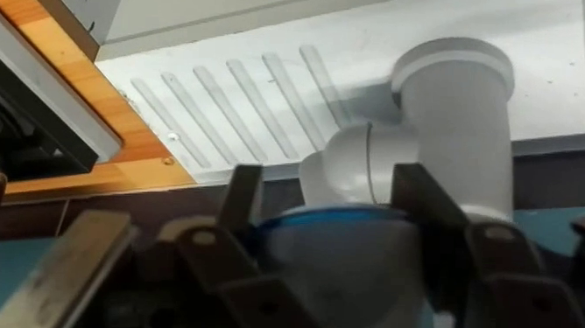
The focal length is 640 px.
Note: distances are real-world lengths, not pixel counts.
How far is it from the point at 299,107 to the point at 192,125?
0.06 m

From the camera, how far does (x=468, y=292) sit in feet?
0.42

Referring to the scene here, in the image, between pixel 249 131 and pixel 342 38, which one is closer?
pixel 342 38

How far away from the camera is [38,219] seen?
0.44m

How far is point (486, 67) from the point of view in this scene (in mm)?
271

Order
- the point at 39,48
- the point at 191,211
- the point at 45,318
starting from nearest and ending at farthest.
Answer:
1. the point at 45,318
2. the point at 39,48
3. the point at 191,211

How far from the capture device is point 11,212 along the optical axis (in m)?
0.45

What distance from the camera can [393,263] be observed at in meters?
0.13

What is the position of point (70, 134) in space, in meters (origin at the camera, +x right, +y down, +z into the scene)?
(-0.121, -0.016, 0.339)

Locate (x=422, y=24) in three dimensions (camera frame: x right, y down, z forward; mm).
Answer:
(52, -57, 267)

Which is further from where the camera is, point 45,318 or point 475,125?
point 475,125

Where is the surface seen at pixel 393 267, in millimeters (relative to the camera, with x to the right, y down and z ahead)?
(20, 21, 134)

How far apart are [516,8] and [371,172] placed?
8.3 cm

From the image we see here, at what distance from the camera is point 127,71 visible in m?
0.31

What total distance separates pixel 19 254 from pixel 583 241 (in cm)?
34.1

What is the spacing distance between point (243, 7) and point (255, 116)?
64 mm

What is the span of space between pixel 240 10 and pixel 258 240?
0.18m

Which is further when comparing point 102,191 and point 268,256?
point 102,191

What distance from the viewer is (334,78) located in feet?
0.99

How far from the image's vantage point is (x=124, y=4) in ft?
1.08

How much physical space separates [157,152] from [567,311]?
302mm

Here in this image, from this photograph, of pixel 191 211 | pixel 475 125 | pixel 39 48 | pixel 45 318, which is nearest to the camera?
pixel 45 318

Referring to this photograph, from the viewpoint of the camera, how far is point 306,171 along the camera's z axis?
0.28m
